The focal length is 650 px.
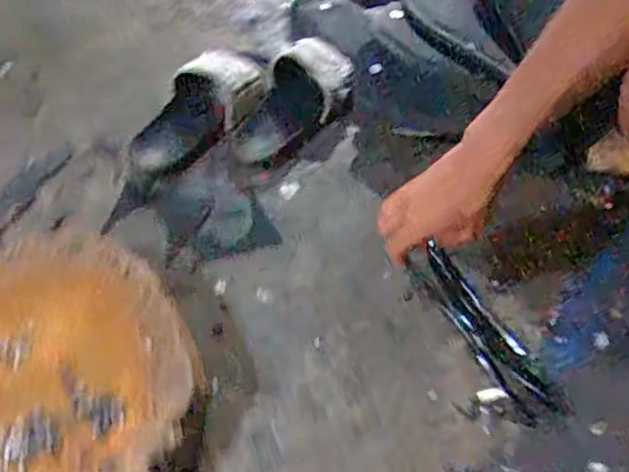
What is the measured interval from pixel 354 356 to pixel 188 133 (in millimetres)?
364

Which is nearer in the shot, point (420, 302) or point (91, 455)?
point (91, 455)

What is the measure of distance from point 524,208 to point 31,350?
590 mm

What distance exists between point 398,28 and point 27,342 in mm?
623

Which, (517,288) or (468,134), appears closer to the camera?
(468,134)

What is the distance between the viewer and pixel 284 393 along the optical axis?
2.507 ft

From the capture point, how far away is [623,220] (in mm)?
760

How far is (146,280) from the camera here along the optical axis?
30.15 inches

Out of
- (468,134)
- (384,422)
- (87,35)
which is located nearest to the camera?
(468,134)

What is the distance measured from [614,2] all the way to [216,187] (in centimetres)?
52.7

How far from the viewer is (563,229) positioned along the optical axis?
77.2 cm

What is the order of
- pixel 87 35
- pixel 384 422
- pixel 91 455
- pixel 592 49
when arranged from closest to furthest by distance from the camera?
pixel 592 49 < pixel 91 455 < pixel 384 422 < pixel 87 35

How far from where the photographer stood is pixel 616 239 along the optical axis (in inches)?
30.07

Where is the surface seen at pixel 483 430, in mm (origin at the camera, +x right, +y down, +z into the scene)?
(194, 222, 743)

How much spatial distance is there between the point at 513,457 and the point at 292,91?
1.767ft

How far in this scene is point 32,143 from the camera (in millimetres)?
917

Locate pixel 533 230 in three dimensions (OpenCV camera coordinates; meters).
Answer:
(0.261, -0.006, 0.776)

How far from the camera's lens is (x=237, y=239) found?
0.844 meters

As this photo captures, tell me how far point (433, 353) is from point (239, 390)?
237 millimetres

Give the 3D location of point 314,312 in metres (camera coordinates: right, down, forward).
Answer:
(0.001, 0.094, 0.801)

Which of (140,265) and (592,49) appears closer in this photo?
(592,49)

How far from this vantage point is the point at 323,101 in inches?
35.32

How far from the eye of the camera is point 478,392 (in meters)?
0.760
